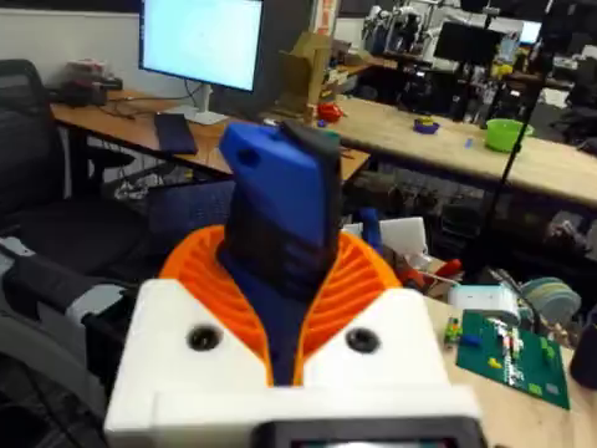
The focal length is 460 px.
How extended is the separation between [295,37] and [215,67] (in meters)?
0.715

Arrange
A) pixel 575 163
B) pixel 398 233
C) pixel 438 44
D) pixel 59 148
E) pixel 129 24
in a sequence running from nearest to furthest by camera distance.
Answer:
pixel 398 233, pixel 59 148, pixel 575 163, pixel 129 24, pixel 438 44

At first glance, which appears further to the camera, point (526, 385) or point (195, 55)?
point (195, 55)

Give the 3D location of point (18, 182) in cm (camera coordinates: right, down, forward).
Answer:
(-108.7, -16.2, 169.3)

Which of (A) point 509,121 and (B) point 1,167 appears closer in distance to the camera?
(B) point 1,167

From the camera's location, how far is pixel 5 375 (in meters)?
1.624

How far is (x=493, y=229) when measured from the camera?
2298 mm

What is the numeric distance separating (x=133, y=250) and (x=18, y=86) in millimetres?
770

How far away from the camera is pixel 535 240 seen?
2181mm

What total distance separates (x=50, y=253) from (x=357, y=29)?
16.141 feet

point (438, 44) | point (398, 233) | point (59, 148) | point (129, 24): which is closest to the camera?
point (398, 233)

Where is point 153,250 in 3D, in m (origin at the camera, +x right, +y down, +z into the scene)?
(-0.336, 0.062, 1.036)

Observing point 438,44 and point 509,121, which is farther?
point 438,44

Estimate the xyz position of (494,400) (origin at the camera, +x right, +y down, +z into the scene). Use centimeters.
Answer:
(27.8, 25.1, 67.0)

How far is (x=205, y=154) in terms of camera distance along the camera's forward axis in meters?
1.659

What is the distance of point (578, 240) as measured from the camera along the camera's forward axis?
2319 mm

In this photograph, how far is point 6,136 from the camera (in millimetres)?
1636

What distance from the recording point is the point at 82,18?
2.336 m

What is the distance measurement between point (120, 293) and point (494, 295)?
0.762 metres

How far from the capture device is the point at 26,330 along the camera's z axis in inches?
17.84

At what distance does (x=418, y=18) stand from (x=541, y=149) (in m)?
2.673

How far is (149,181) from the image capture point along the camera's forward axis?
3207 mm

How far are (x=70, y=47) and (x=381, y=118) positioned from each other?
1.728 metres
